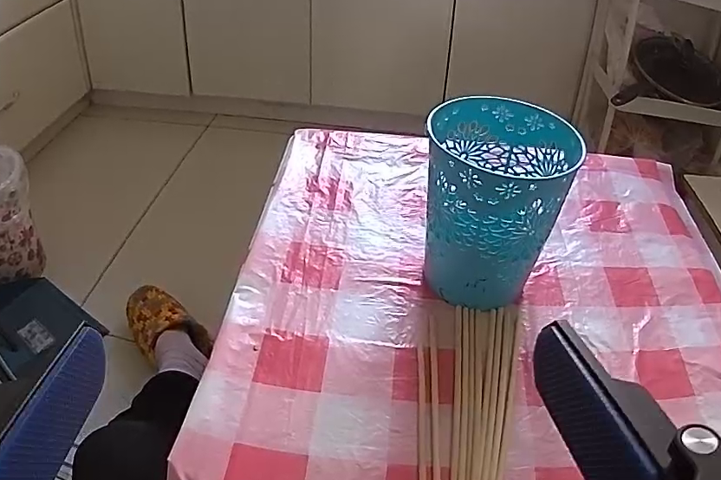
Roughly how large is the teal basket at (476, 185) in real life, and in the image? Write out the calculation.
True size ≈ 18.7 cm
Edges: (503, 305), (507, 98)
Size in the image = sqrt((507 - 503)^2 + (305 - 98)^2) = 207 px
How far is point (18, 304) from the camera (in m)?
0.964
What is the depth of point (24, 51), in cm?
128.4
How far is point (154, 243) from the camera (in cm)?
116.3
